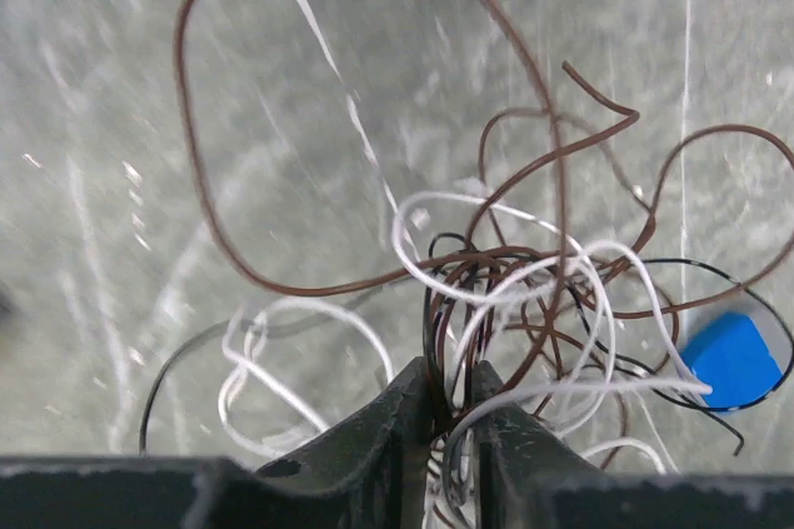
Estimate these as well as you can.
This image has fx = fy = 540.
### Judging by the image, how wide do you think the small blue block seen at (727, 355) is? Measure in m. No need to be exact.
0.04 m

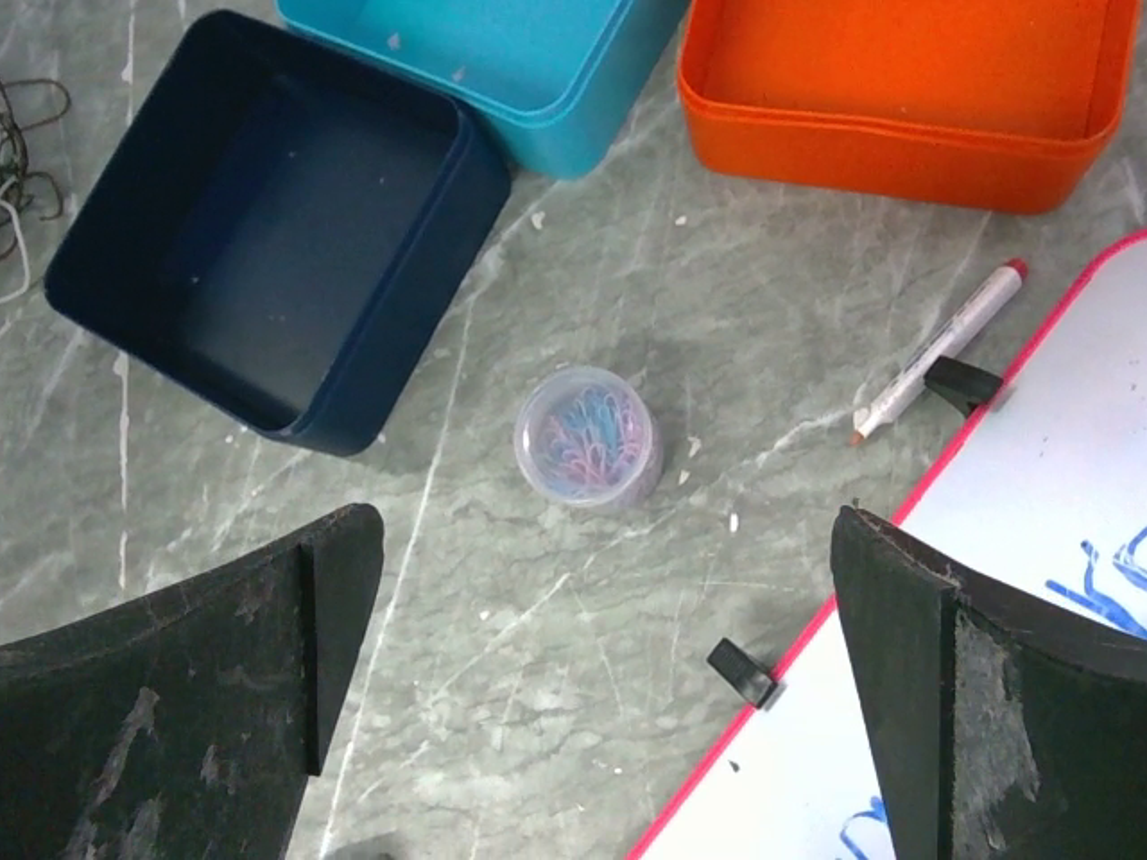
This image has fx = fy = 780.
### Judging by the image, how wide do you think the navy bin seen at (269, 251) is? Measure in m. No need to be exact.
0.20 m

